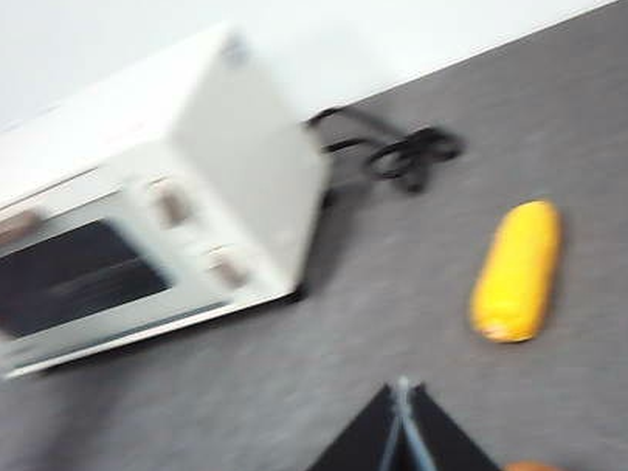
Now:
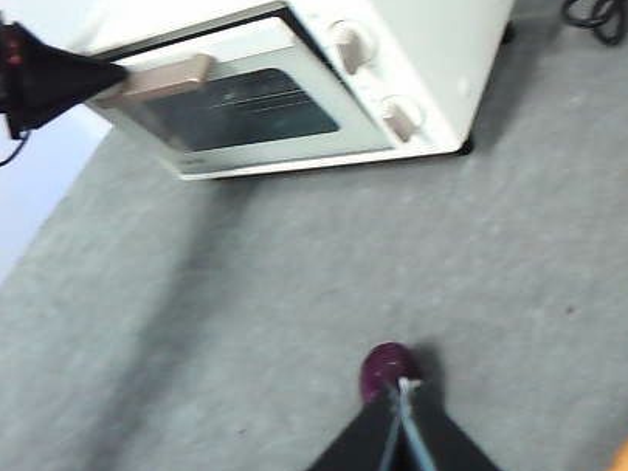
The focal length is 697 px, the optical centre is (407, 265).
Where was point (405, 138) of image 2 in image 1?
[238, 283]
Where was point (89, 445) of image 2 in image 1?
out of view
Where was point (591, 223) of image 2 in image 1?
[418, 335]
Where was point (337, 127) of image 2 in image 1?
[167, 286]
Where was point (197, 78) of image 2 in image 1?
[18, 249]
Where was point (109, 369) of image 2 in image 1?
out of view
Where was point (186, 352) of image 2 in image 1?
out of view
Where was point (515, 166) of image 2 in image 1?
[346, 301]
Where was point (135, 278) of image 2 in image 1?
out of view
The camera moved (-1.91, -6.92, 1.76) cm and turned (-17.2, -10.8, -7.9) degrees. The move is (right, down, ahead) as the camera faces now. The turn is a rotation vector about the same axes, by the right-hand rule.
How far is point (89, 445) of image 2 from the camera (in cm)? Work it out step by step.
In image 1: out of view, so can't triangulate
Depth ~ 64.3 cm
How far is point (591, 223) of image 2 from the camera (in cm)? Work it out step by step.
In image 1: (418, 335)
Lens distortion: small
Corrected for the turn = (418, 335) rotated by (17.2, 10.8, 7.9) degrees = (558, 133)
Disparity in y = 133 - 223 = -90 px
Pixels from centre = 133 - 265 = -132 px
Depth = (focal length * move down - pixels from centre * move ahead) / disparity = (697 * (-6.92) - (-132) * 1.76) / (-90) = (-4823.24 - (-232.32)) / (-90) = -4590.92 / (-90) = 51.0 cm
